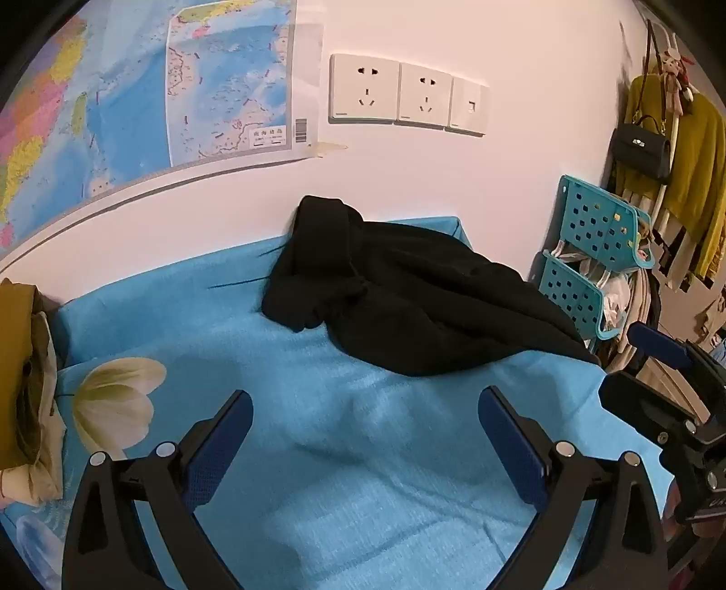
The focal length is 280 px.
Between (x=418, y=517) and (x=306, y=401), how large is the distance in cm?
12.5

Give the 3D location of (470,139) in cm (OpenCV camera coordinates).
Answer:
(17.1, -28.2, 36.7)

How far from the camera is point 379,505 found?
0.503 ft

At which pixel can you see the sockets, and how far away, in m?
(399, 93), 0.283 m

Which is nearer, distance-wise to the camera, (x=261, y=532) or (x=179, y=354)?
(x=261, y=532)

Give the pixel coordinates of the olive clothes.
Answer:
(18, 363)

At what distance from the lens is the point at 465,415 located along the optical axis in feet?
0.679

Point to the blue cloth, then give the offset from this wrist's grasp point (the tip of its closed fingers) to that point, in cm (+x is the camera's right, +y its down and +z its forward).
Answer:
(318, 454), offset (-3.3, 6.7, 5.2)

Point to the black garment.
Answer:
(409, 300)

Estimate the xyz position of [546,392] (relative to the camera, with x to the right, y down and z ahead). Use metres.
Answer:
(0.171, 0.075, 0.217)

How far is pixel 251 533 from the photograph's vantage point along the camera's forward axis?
0.129 metres

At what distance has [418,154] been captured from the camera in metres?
0.353

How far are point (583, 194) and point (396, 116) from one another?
0.458m

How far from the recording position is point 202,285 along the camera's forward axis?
1.020 ft

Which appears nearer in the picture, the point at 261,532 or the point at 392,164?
the point at 261,532

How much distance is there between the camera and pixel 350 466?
17.6 cm

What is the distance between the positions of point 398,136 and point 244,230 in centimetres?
23.9

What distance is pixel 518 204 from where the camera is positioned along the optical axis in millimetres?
504

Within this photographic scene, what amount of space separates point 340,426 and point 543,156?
2.126ft

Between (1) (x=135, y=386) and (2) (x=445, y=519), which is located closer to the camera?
(2) (x=445, y=519)

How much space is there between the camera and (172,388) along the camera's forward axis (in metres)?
0.210
